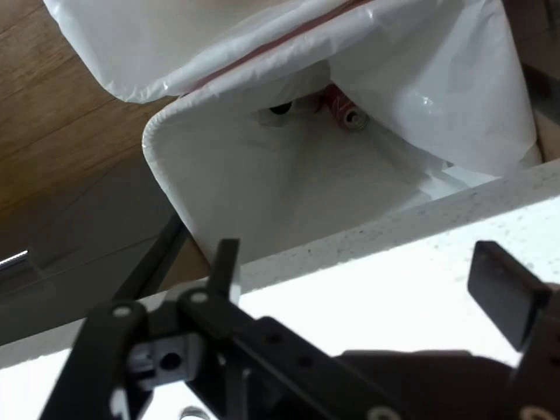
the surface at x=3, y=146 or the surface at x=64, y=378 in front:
the surface at x=64, y=378
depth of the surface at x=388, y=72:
44.4 cm
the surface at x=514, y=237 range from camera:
22.8 cm
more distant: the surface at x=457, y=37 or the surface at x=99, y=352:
the surface at x=457, y=37
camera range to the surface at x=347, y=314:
26.3 cm
